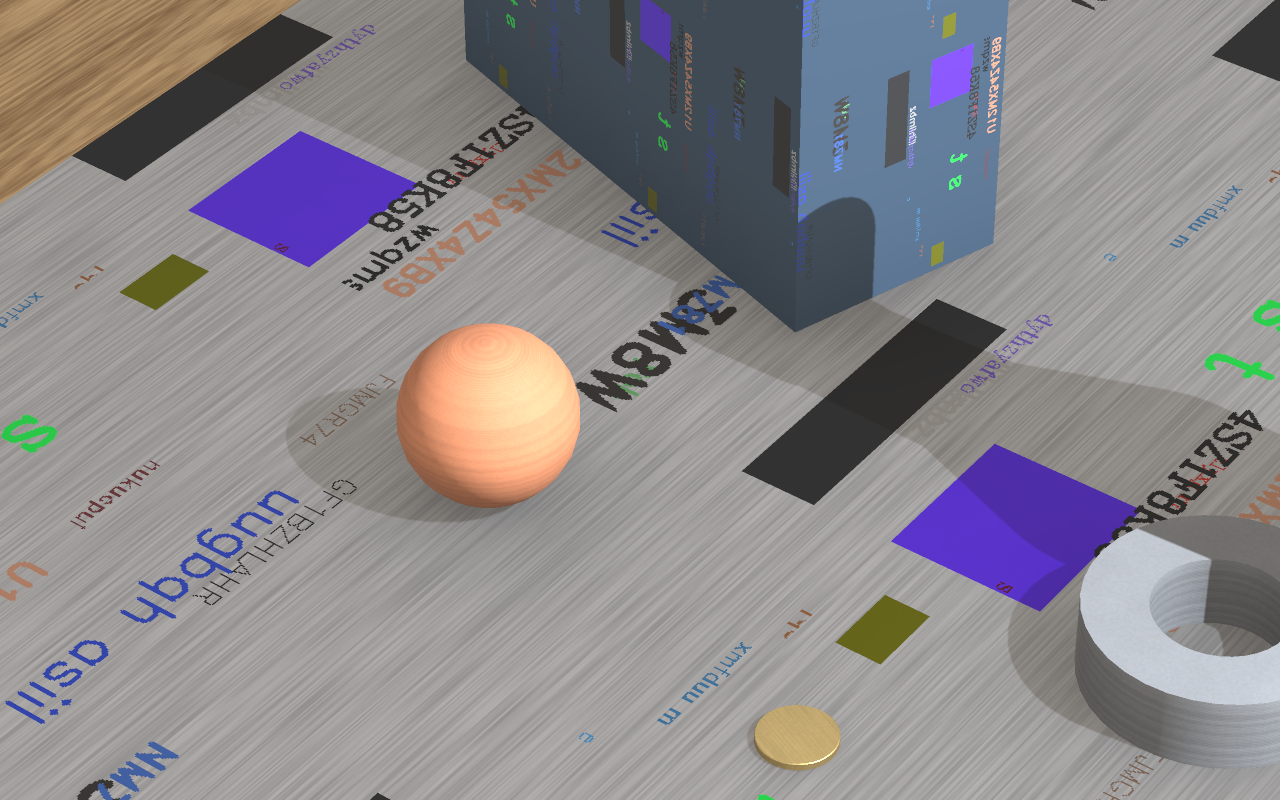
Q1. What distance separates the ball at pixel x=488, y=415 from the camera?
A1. It's about 90.8 cm away.

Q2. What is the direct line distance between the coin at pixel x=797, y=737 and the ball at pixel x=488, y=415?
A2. About 10.4 cm apart.

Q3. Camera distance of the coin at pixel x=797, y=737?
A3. Close to 87.3 cm.

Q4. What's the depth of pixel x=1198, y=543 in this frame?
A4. Looks like 89.6 cm.

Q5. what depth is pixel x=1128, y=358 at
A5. Depth: 97.9 cm.

